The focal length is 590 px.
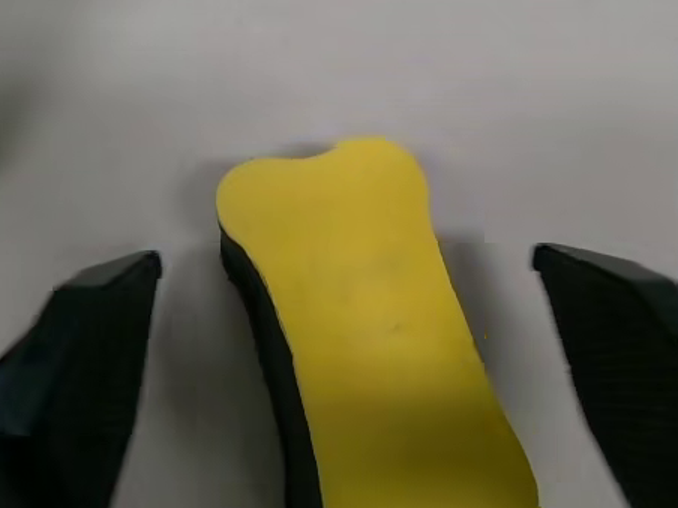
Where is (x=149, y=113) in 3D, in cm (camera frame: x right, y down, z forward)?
(-3.9, -2.9, 11.7)

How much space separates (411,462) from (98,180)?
3.00 inches

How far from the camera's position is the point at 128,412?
0.083 meters

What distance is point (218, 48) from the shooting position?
4.90 inches

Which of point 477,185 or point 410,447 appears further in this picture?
point 477,185

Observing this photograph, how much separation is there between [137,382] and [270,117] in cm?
6.3

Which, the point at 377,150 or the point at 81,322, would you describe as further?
the point at 377,150

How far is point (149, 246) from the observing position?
11.1 cm

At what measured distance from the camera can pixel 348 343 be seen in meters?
0.097

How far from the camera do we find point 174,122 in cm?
11.8

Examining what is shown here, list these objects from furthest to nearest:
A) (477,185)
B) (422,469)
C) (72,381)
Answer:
(477,185)
(422,469)
(72,381)

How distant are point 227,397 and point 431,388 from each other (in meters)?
0.037

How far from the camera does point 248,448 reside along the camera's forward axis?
0.349ft

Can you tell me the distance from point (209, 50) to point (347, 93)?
0.103 feet

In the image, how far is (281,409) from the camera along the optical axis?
106mm

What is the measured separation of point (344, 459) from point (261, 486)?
2.3 centimetres

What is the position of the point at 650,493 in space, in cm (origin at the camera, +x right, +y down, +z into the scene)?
(3.9, 3.0, 7.9)

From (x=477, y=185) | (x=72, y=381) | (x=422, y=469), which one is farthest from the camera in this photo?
(x=477, y=185)

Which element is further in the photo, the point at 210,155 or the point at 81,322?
the point at 210,155

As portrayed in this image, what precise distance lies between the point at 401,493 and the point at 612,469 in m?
0.029

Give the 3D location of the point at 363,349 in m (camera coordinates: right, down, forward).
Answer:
(0.004, 0.015, 0.097)

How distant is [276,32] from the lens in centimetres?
12.9

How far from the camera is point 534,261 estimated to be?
0.099m
